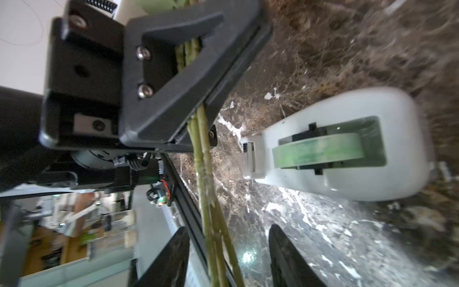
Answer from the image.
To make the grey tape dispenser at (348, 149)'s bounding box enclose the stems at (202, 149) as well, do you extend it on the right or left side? left
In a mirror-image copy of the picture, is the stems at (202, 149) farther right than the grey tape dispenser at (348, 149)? yes
